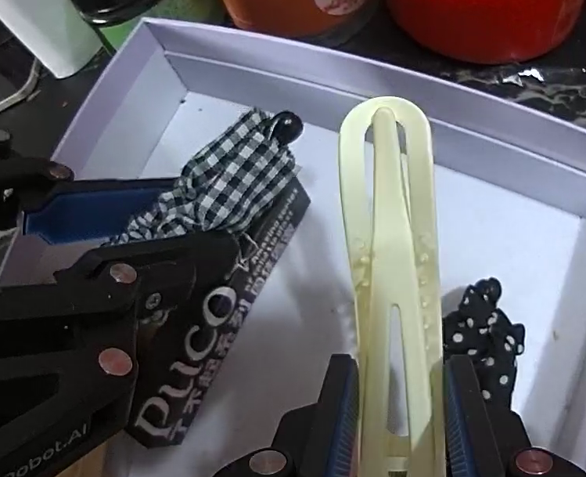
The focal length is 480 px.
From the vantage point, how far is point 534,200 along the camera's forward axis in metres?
0.175

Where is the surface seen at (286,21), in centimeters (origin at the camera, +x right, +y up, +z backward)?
(-0.7, 9.9, -20.6)

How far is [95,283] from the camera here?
0.105 meters

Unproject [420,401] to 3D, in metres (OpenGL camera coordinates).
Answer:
(0.028, -0.037, -0.102)

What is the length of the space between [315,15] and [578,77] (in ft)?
0.423

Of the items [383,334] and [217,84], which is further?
[217,84]

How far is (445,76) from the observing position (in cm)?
20.8

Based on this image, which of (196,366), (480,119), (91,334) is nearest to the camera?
(91,334)

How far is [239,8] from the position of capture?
8.19 inches

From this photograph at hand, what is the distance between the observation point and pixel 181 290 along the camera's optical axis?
0.422ft

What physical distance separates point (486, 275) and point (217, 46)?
0.464 feet

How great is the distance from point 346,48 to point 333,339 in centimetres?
14.2

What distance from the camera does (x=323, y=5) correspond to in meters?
0.200

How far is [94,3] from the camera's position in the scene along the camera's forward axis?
0.650ft

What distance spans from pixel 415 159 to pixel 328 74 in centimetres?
8.1

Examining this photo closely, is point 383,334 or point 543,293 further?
point 543,293

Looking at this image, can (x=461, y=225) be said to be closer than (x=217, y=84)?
Yes

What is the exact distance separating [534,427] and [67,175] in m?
0.180

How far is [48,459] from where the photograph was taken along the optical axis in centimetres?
7.2

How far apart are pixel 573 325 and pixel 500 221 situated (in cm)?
5.1

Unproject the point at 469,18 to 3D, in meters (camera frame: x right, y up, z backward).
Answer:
(0.070, 0.093, -0.176)

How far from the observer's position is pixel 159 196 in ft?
0.489

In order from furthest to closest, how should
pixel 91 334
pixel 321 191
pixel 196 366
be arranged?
pixel 321 191, pixel 196 366, pixel 91 334
